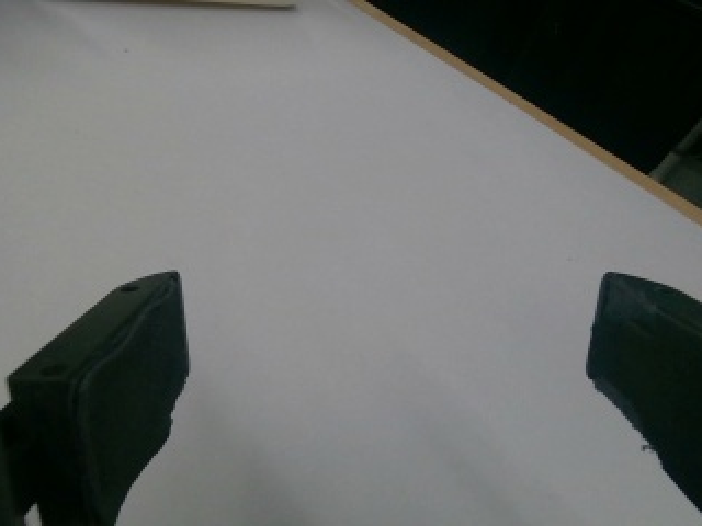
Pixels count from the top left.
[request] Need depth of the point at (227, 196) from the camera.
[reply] about 22.4 cm
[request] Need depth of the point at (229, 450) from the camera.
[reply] about 14.1 cm
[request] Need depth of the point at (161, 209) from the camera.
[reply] about 20.5 cm
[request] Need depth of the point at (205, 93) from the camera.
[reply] about 28.8 cm
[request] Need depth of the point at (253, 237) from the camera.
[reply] about 20.9 cm
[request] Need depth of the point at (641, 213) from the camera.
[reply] about 35.1 cm
